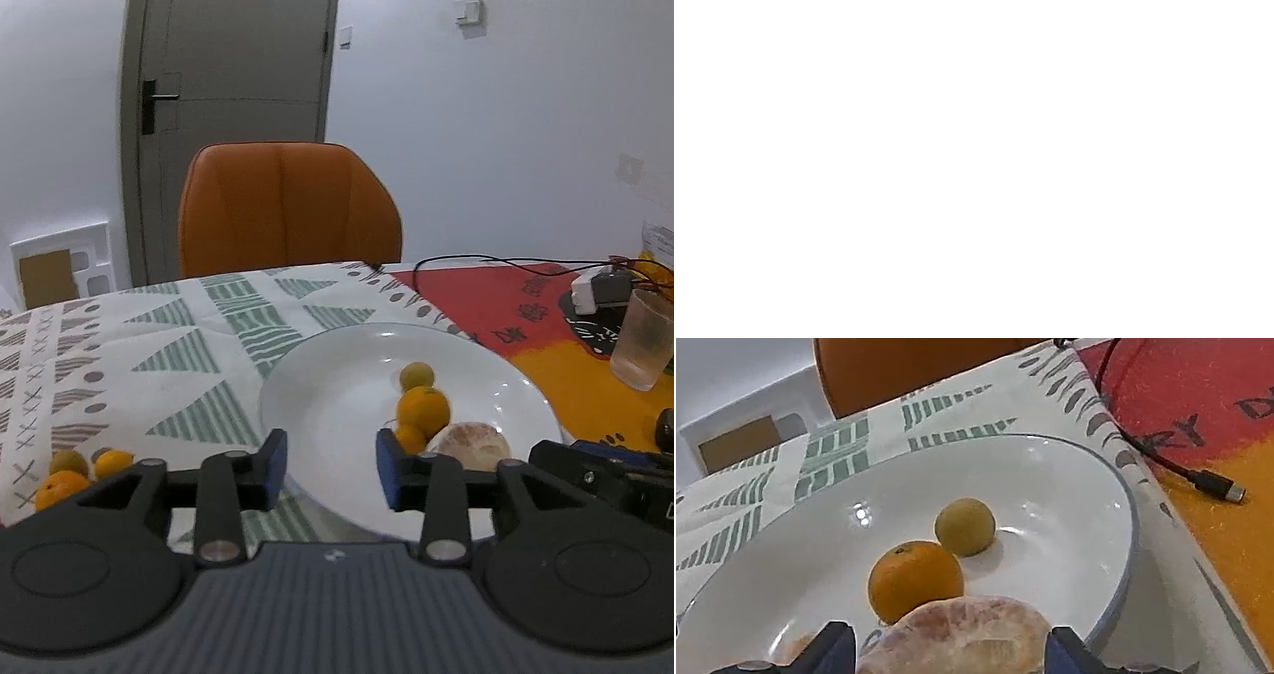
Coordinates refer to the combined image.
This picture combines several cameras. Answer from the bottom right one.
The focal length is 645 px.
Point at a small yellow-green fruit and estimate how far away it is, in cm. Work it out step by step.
Position in the image: (965, 527)
Opposite edges: (952, 501), (979, 554)
Size in the image = sqrt((979 - 952)^2 + (554 - 501)^2) = 59 px
True size ≈ 2.7 cm
Distance = focal length * true size / size in the image = 645 * 2.7 / 59 = 29.5 cm
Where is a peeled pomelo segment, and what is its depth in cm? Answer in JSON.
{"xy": [946, 673], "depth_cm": 22.1}
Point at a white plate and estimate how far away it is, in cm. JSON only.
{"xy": [1066, 476], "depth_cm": 27.7}
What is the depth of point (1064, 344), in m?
0.493
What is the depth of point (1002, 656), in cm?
22.0
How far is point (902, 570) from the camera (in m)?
0.258
